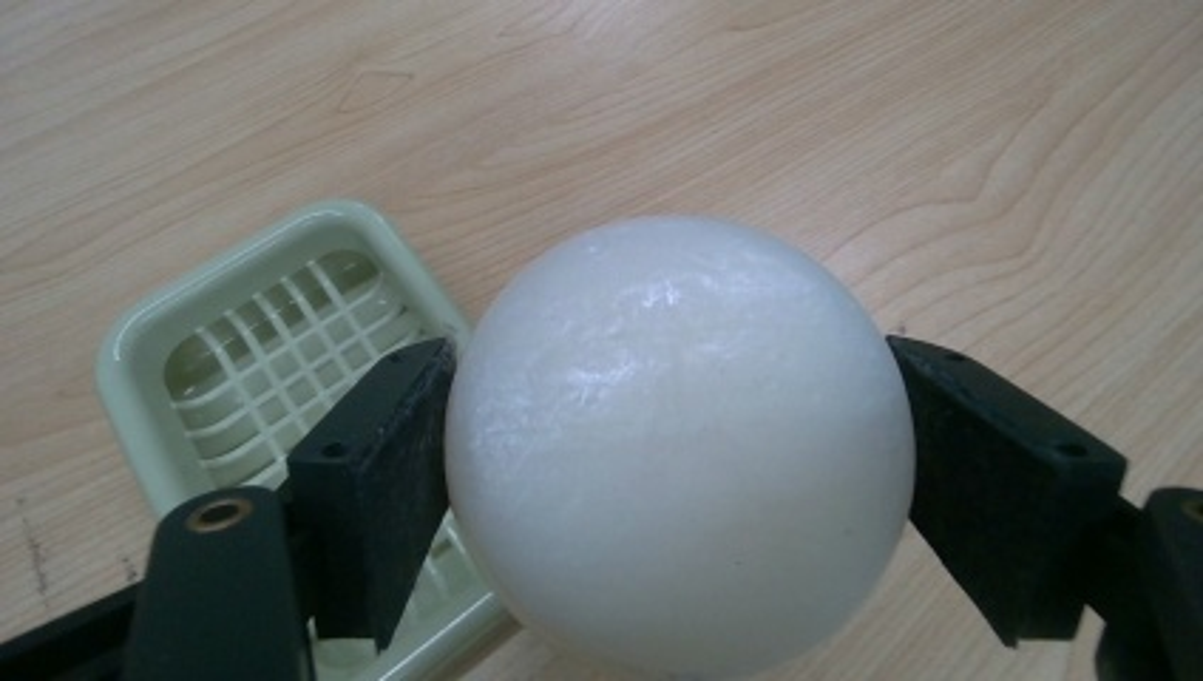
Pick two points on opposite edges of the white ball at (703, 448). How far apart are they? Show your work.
Real size: about 6.0 cm
Endpoints: (446, 448), (912, 448)
Size in the image = 912 - 446 = 466 px
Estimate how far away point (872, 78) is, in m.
0.234
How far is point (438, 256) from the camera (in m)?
0.205
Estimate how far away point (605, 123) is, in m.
0.225
